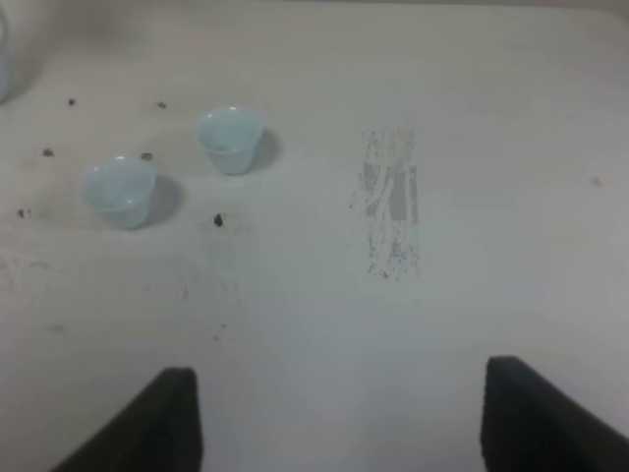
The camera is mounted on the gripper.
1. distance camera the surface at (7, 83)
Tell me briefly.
Measured from the camera, the surface at (7, 83) is 23.2 in away.
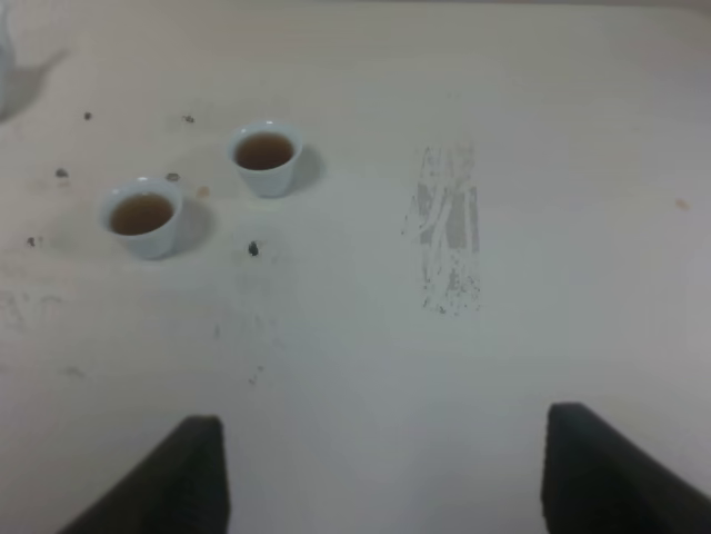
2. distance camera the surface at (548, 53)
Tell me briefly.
Measured from the camera, the surface at (548, 53) is 25.2 in away.
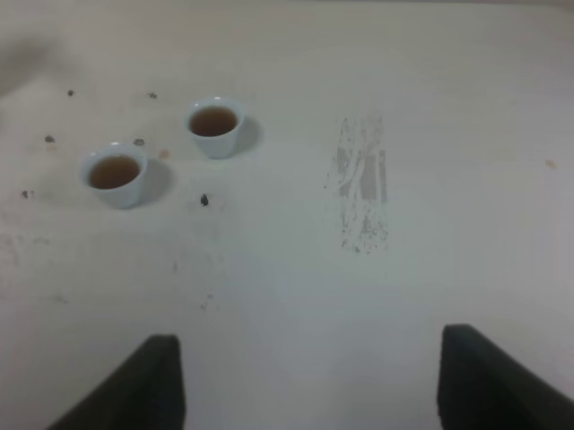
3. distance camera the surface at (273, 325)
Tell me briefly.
Measured from the camera, the surface at (273, 325) is 16.2 in away.
